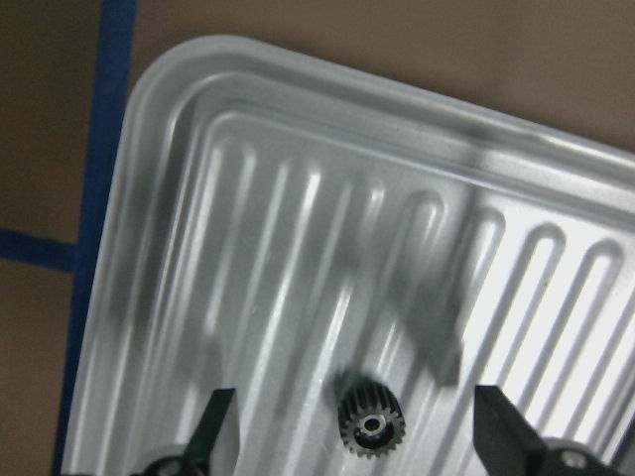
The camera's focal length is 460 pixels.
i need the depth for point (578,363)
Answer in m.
0.155 meters
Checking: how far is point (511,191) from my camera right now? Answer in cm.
14.1 centimeters
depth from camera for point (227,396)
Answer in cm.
14.2 centimeters
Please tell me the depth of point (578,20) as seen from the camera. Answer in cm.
13.2 centimeters
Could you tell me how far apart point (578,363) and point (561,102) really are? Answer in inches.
3.4 inches
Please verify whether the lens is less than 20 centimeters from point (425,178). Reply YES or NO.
YES
